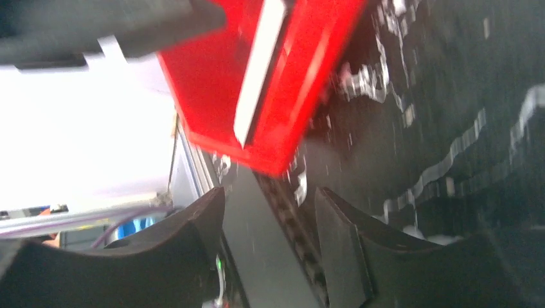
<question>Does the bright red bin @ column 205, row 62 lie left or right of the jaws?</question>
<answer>left</answer>
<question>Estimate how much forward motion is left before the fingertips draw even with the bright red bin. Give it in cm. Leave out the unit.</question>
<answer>12</answer>
